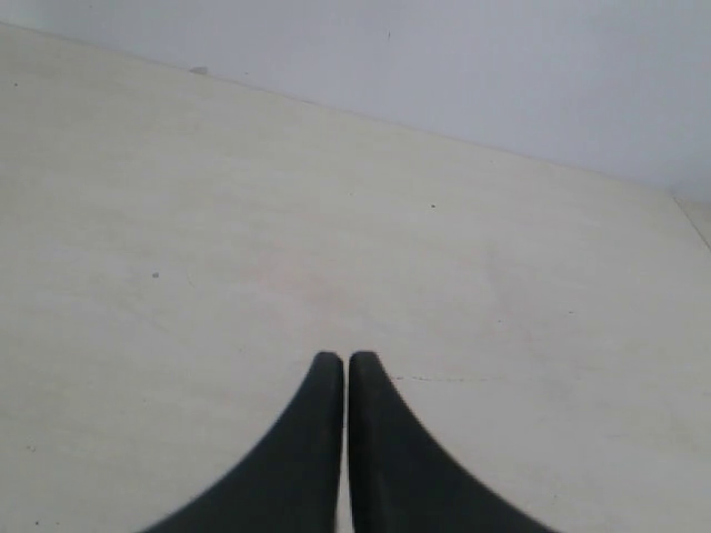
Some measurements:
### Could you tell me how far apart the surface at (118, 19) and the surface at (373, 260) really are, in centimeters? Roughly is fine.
44 cm

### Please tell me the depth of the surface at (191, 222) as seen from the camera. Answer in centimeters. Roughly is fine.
42 cm

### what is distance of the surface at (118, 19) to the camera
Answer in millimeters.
628 mm

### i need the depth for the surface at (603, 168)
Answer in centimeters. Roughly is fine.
65 cm

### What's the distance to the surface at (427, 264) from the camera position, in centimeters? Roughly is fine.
43 cm

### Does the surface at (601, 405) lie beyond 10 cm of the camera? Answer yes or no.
yes

